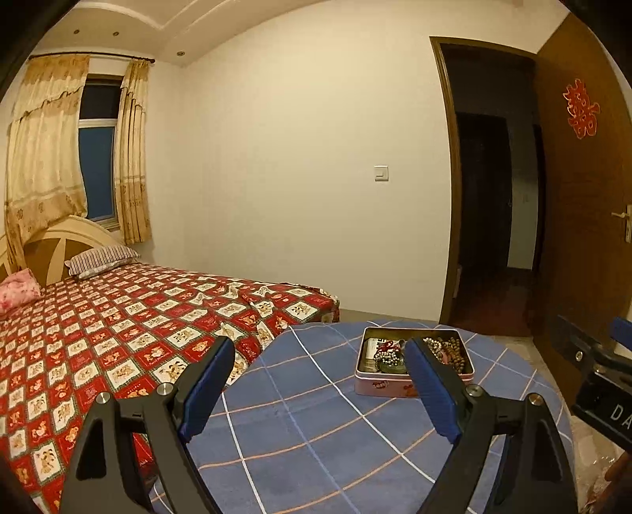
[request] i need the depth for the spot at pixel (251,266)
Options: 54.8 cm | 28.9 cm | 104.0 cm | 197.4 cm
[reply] 197.4 cm
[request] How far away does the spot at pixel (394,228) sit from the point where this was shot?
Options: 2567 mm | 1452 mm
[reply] 1452 mm
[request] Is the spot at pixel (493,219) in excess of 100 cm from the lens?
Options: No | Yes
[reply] Yes
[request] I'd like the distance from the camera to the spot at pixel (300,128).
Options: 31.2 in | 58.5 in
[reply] 58.5 in
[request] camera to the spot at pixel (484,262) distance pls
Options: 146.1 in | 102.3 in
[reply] 102.3 in
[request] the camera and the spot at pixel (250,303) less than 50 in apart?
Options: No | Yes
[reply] Yes
